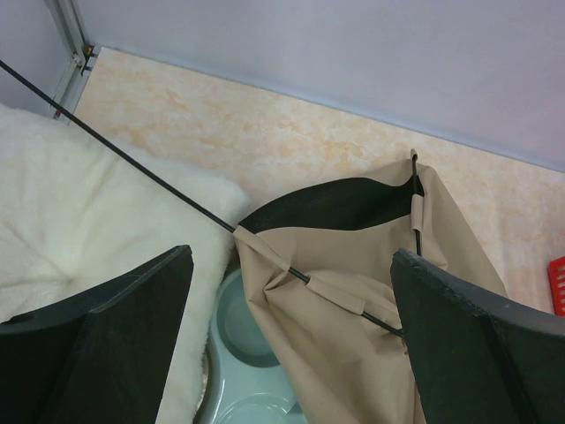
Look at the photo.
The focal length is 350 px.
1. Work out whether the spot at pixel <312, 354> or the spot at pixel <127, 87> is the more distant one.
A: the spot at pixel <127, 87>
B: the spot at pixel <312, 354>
A
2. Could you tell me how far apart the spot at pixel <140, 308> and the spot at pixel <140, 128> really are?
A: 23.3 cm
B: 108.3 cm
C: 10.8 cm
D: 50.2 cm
D
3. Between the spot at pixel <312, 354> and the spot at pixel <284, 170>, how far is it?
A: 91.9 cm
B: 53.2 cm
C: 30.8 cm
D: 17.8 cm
C
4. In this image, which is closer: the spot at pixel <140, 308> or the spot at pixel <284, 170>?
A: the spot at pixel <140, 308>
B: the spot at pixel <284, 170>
A
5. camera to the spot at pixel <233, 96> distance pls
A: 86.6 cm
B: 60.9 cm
B
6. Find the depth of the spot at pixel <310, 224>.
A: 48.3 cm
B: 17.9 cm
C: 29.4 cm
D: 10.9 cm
A
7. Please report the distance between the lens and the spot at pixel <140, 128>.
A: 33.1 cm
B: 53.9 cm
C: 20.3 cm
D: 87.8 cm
B
